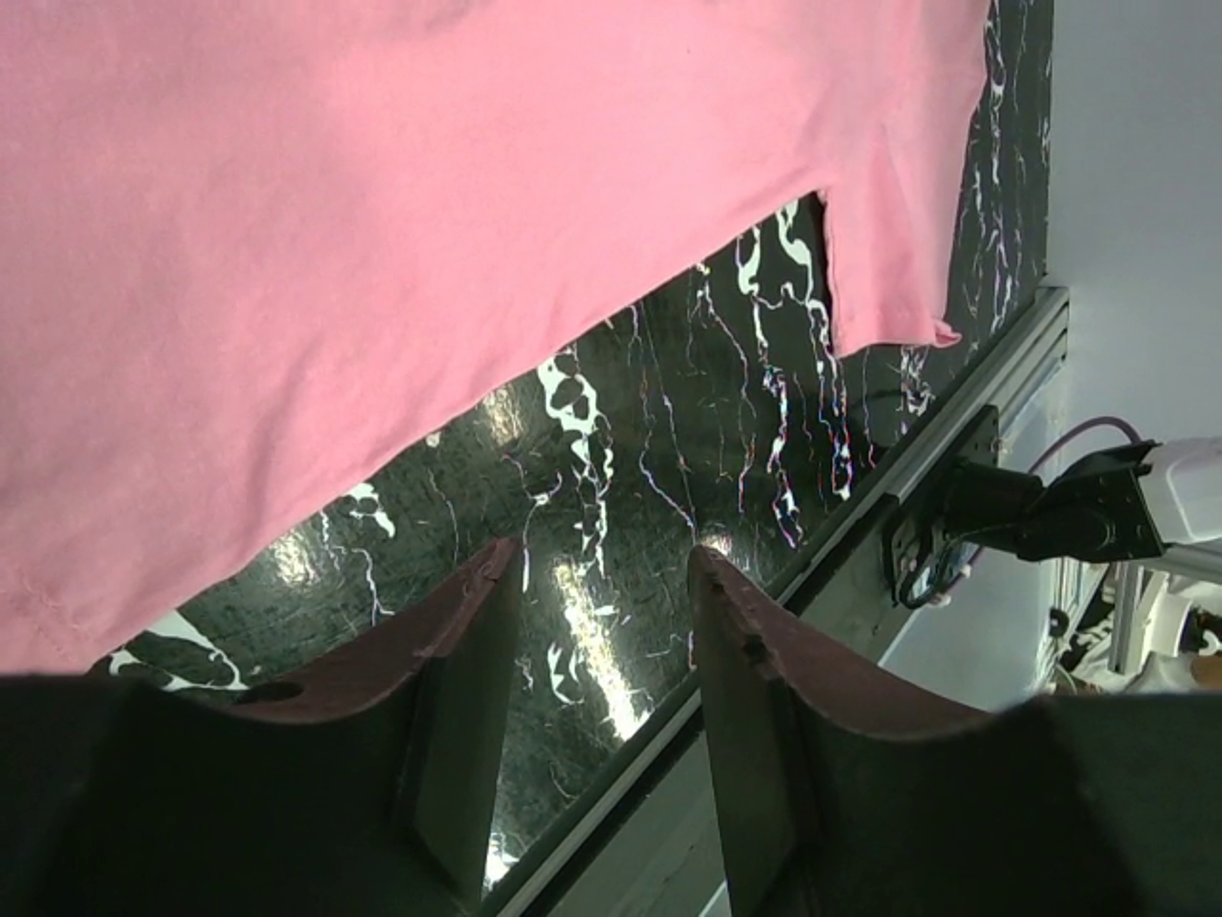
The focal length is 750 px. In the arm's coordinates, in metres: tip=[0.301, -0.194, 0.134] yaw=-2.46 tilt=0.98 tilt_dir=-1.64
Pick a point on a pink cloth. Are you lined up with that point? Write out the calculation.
Pink cloth: at (298, 224)
Spot straight below the gripper: (334, 468)
Error right in the image ≈ -0.007 m
Error up in the image ≈ 0.073 m
Image right, in the arm's axes = (cos(yaw), sin(yaw)) = (cos(-2.46), sin(-2.46)) = (-0.777, -0.630)
Image up, in the arm's axes = (-sin(yaw), cos(yaw)) = (0.630, -0.777)
Move = error right * image right + error up * image up = -0.007 * (-0.777, -0.630) + 0.073 * (0.630, -0.777) = (0.051, -0.052) m
Target = tip + move = (0.301, -0.194) + (0.051, -0.052) = (0.352, -0.246) m
Length of the move = sqrt(0.051^2 + (-0.052)^2) = 0.073 m
Lined up (within 0.02 m)? 0.073 >= 0.02, so no
